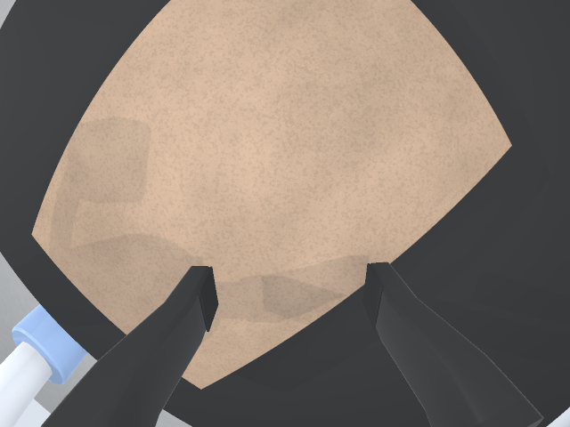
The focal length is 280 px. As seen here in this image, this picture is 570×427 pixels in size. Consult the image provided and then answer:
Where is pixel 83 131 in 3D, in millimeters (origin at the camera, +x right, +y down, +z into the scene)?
(-103, -42, 110)

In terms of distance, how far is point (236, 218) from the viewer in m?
0.12

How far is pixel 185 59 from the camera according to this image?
0.10 metres

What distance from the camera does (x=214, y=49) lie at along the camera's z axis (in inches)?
3.86

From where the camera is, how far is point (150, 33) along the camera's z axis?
95 mm

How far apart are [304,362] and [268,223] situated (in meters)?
0.12

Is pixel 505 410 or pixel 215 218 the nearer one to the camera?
pixel 505 410

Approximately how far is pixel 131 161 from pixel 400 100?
0.404 feet

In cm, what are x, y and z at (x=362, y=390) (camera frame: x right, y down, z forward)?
(6.6, 15.0, 19.4)

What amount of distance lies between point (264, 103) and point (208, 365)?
15.4cm

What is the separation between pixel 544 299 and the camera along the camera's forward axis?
16.5 cm

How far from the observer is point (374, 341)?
0.17 m

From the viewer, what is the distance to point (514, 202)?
0.459 ft

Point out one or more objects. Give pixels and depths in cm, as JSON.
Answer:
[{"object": "box", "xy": [264, 163], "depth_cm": 11.3}]

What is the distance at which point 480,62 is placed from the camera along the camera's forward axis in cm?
11.5

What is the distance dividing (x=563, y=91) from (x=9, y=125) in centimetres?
42.6

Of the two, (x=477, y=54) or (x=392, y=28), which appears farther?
(x=477, y=54)

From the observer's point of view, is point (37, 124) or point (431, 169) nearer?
point (431, 169)
